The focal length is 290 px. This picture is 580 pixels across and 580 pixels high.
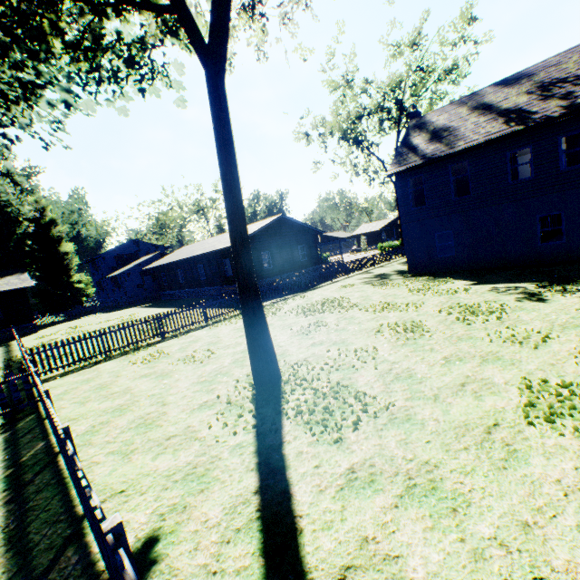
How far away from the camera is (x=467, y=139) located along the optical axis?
55.0ft

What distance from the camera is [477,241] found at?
56.3ft

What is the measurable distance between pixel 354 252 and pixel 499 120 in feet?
166

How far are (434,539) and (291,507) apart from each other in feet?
5.16

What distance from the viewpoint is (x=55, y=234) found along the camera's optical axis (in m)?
37.2

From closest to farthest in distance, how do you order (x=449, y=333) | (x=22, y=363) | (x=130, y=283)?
1. (x=449, y=333)
2. (x=22, y=363)
3. (x=130, y=283)

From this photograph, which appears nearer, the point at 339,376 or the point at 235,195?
the point at 235,195

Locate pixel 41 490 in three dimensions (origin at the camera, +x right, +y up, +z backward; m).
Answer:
(-4.06, -3.28, -4.73)

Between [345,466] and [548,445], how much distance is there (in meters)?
2.62

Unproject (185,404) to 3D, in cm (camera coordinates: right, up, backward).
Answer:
(-247, -271, -684)

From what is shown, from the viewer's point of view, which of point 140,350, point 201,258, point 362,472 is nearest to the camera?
point 362,472

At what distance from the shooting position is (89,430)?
254 inches

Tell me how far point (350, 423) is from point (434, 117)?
77.4 feet

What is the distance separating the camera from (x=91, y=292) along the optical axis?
3847 cm

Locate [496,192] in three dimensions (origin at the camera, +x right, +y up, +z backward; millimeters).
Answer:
(11397, 5385, -16031)

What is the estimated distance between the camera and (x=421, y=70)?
27562mm

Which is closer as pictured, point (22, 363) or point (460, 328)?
point (460, 328)

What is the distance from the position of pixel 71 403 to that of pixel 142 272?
120 ft

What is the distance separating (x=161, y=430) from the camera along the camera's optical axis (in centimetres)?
587

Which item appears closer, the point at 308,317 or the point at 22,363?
the point at 308,317

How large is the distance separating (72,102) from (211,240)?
917 inches

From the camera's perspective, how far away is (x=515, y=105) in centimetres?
1606

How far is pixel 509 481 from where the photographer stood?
334 centimetres
